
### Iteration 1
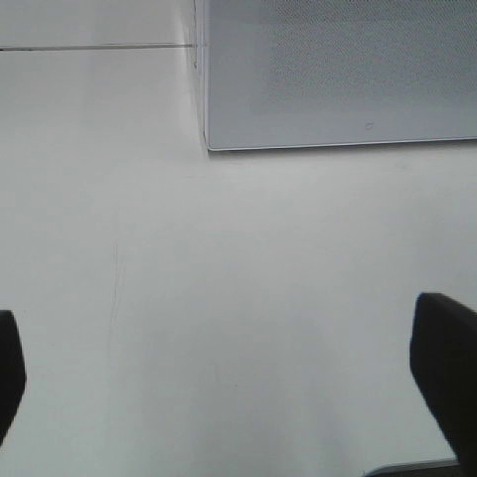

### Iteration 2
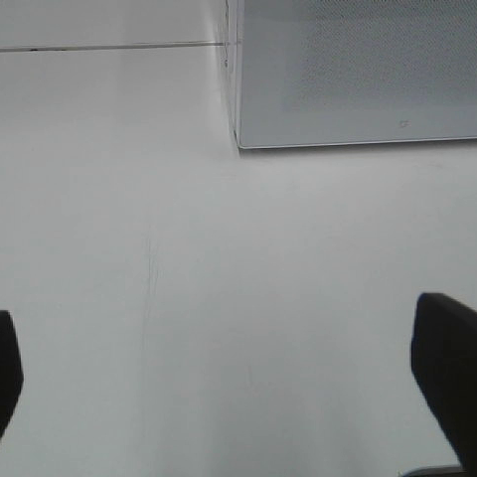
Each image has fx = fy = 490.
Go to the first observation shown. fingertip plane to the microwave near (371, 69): 401 millimetres
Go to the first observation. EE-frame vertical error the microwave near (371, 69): 36 millimetres up
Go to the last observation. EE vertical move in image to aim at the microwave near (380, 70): Up
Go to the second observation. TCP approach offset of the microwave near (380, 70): 411 millimetres
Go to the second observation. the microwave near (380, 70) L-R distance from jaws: 168 millimetres to the right
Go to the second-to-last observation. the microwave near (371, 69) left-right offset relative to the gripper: 155 millimetres to the right
